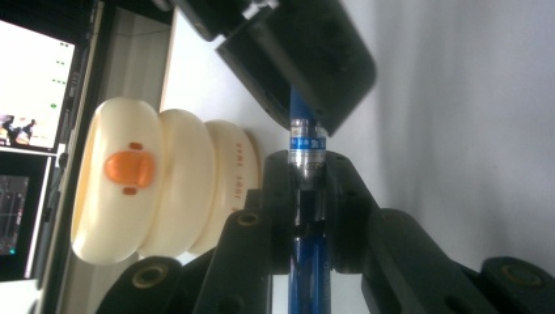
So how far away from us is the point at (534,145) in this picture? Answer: roughly 8.9 centimeters
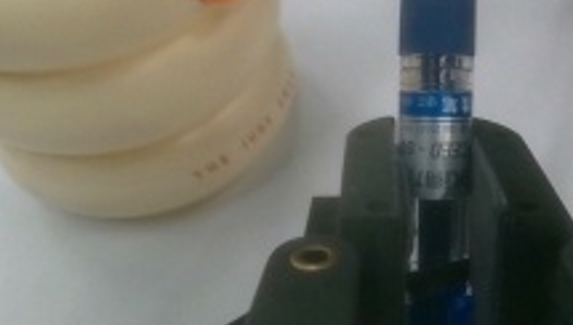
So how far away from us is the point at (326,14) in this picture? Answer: roughly 25.5 centimeters
